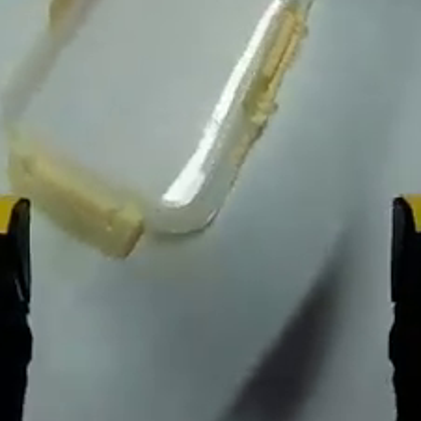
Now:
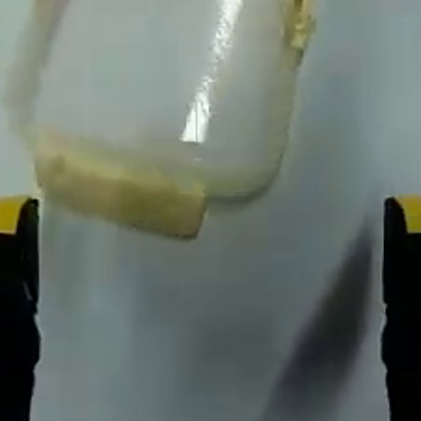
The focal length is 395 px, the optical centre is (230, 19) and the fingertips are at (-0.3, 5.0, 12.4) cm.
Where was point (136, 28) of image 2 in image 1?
[126, 72]
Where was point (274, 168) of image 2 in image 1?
[211, 217]
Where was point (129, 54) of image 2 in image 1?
[114, 92]
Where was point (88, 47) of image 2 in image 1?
[81, 78]
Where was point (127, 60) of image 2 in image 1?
[112, 96]
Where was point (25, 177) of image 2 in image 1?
out of view
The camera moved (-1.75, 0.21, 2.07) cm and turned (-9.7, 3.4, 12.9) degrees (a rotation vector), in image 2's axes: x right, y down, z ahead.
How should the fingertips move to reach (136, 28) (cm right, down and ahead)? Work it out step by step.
Match in image 1: (126, 72)
Lens distortion: small
Without the rotation = (126, 72) rotated by (9.7, -3.4, -12.9) degrees = (109, 30)
Shift in x = 109 - 136 = -27 px
Pixels from centre = 109 - 230 = -121 px
Depth = (focal length * move right - pixels from centre * move ahead) / shift = (395 * (-1.75) - (-121) * 2.07) / (-27) = (-691.25 - (-250.47)) / (-27) = -440.78 / (-27) = 16.3 cm
Right of the camera = (x - centre x) * depth / focal length = (136 - 230) * 16.3 / 395 = -3.9 cm
Down from the camera = (y - centre y) * depth / focal length = (28 - 19) * 16.3 / 395 = 0.4 cm
Offset = (right, down, depth) - fingertips = (-3.9, 0.4, 16.3) - (-0.3, 5.0, 12.4) = (-3.6, -4.6, 3.9) cm
Is that point where the fingertips would close? no
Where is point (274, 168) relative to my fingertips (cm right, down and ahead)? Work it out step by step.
Match in image 1: (211, 217)
Lens distortion: significant, but it mostly cancels in the depth
Without the rotation = (211, 217) rotated by (9.7, -3.4, -12.9) degrees = (224, 142)
Shift in x = 224 - 274 = -50 px
Pixels from centre = 224 - 230 = -6 px
Depth = (focal length * move right - pixels from centre * move ahead) / shift = (395 * (-1.75) - (-6) * 2.07) / (-50) = (-691.25 - (-12.42)) / (-50) = -678.83 / (-50) = 13.6 cm
Right of the camera ≈ 1.6 cm
Down from the camera ≈ 5.4 cm
Offset = (right, down, depth) - fingertips = (1.6, 5.4, 13.6) - (-0.3, 5.0, 12.4) = (1.9, 0.4, 1.2) cm
Is that point where the fingertips would close? maybe
